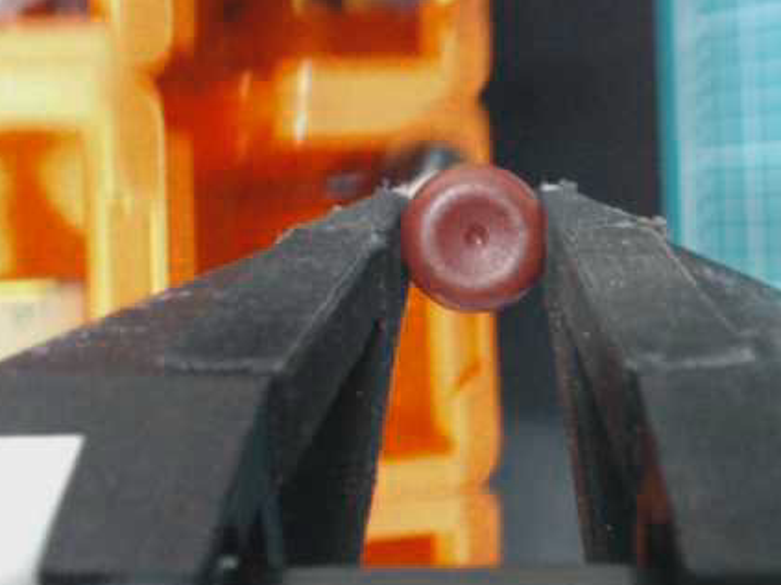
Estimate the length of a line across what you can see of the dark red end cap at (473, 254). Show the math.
True size: about 1.8 cm
Opposite edges: (473, 167), (473, 312)
Apparent size = 312 - 167 = 145 px
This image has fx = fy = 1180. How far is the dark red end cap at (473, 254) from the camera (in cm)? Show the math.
Distance = focal length * true size / apparent size = 1180 * 1.8 / 145 = 14.6 cm
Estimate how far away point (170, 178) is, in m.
0.270
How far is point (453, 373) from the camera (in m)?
0.327
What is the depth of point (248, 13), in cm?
43.3
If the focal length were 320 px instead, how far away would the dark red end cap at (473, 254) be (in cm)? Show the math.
Distance = focal length * true size / apparent size = 320 * 1.8 / 145 = 4.0 cm
